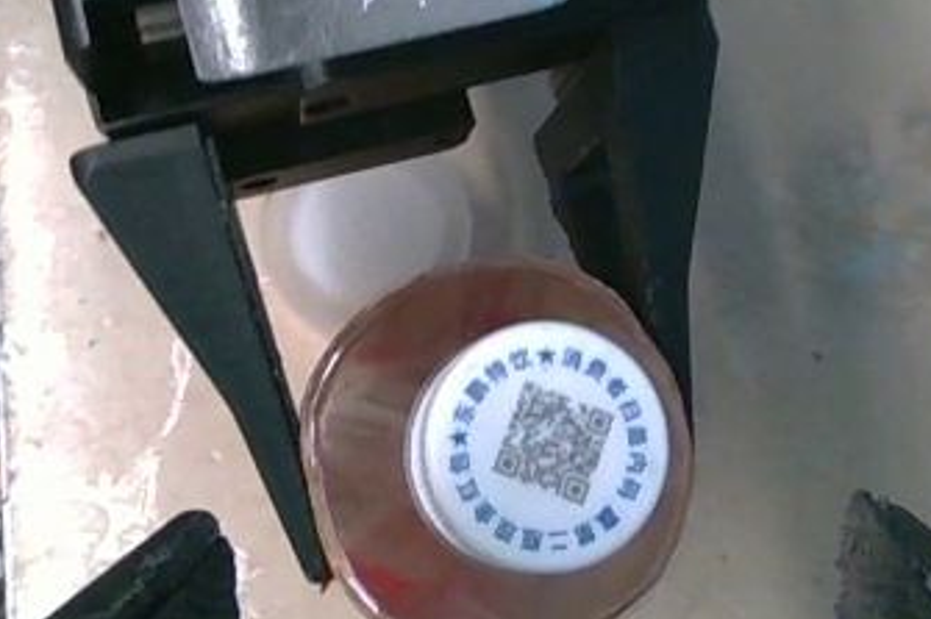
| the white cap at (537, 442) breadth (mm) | 31 |
